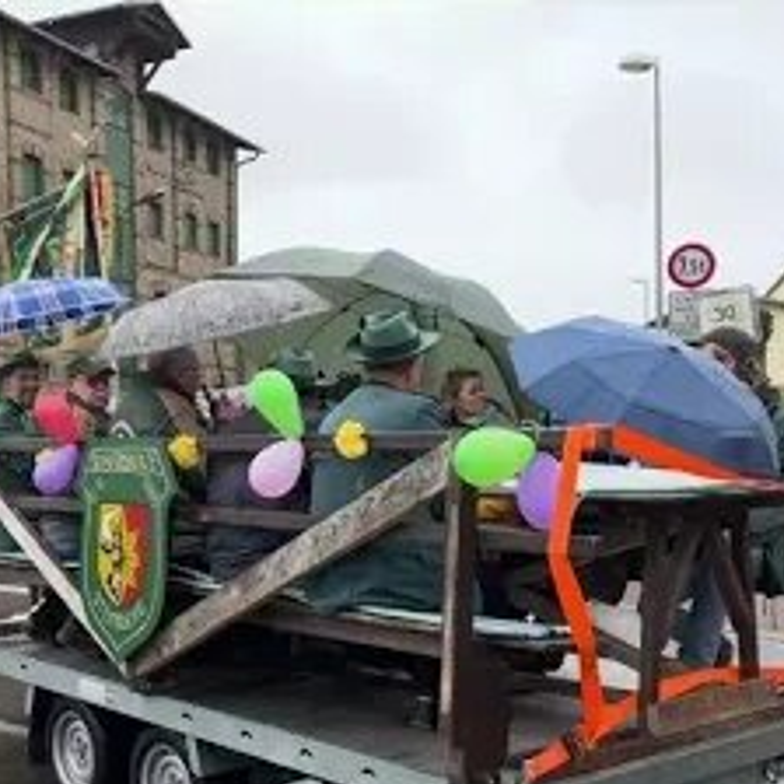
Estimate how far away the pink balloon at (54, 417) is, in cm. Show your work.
Opposite edges: (57, 388), (57, 445)
Physical span ~ 25.7 cm
Span in the image = 445 - 388 = 57 px
Focal length ~ 1540 px
Distance = focal length * physical span / span in the image = 1540 * 25.7 / 57 = 694.4 cm
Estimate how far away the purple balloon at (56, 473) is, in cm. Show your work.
Opposite edges: (56, 446), (56, 496)
Physical span ~ 23.2 cm
Span in the image = 496 - 446 = 50 px
Distance = focal length * physical span / span in the image = 1540 * 23.2 / 50 = 714.6 cm
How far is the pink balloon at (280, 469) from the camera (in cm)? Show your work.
Opposite edges: (277, 440), (277, 499)
Physical span ~ 21.5 cm
Span in the image = 499 - 440 = 59 px
Distance = focal length * physical span / span in the image = 1540 * 21.5 / 59 = 561.2 cm
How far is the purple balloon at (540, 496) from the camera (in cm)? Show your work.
Opposite edges: (543, 451), (529, 526)
Physical span ~ 22.8 cm
Span in the image = sqrt((543 - 529)**2 + (526 - 451)**2) = 76 px
Distance = focal length * physical span / span in the image = 1540 * 22.8 / 76 = 462.0 cm
